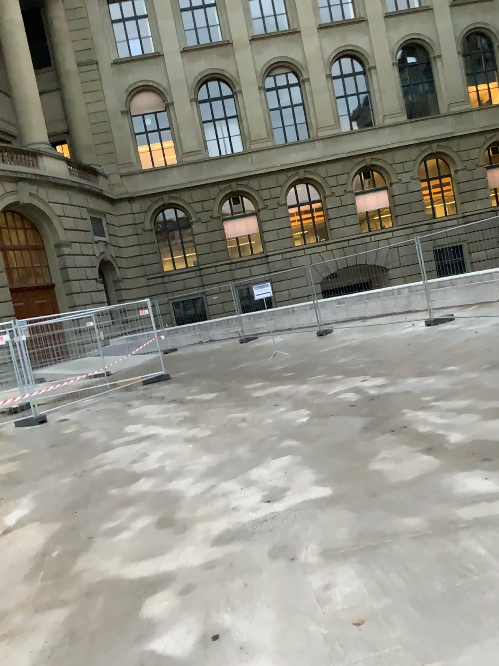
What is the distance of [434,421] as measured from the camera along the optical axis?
497 centimetres

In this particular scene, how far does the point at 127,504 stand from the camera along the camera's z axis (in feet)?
14.4

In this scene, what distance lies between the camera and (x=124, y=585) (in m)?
3.05

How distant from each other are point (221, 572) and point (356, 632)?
944 millimetres

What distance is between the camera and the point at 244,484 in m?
4.37

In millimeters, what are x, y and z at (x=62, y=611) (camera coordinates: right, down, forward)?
(-983, 1509, 2918)

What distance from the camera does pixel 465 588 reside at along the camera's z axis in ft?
7.81

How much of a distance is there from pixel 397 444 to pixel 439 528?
5.28 ft

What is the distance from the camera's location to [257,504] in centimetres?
386

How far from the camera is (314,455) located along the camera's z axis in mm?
4750

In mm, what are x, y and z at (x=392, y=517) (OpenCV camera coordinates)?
(836, 1113, 3201)

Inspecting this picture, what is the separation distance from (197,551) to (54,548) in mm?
1175

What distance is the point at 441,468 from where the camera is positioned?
381cm

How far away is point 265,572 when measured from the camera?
9.34ft

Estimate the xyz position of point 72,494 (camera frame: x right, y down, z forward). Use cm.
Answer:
(-158, 152, 497)
